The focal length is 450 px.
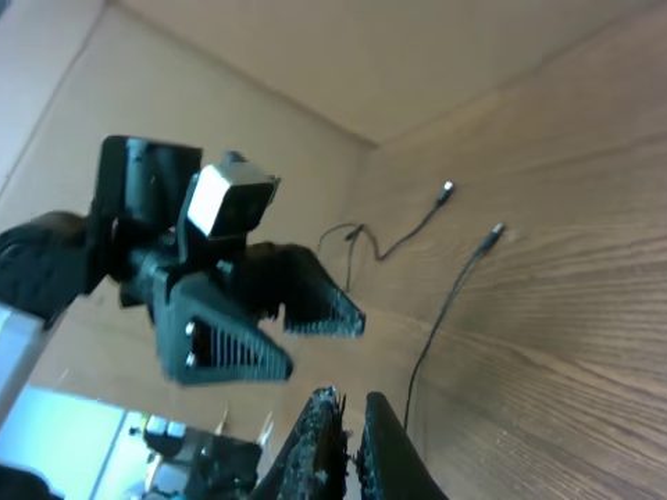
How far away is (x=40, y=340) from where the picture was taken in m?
0.343

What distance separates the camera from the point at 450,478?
461 millimetres

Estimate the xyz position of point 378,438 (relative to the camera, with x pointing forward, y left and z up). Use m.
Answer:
(0.070, -0.007, -0.030)

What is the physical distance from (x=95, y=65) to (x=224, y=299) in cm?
93.6

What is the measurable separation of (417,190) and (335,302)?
52.7 centimetres

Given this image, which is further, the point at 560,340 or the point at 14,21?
the point at 14,21

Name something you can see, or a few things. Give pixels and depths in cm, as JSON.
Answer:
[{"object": "cardboard wall", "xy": [282, 70], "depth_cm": 95.0}]

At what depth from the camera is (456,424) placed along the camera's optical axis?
0.484 meters

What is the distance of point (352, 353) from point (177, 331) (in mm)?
560

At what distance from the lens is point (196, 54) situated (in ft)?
3.399

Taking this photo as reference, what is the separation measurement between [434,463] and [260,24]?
765mm

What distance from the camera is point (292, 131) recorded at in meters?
1.092

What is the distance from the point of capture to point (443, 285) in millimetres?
607

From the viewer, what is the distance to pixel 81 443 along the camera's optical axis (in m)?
2.702

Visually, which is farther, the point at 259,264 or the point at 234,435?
the point at 234,435

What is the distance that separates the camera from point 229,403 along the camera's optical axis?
1.036 meters

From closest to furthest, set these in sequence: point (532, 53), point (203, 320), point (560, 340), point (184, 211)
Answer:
point (203, 320)
point (184, 211)
point (560, 340)
point (532, 53)

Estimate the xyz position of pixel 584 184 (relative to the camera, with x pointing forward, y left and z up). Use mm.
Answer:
(440, -255, 67)
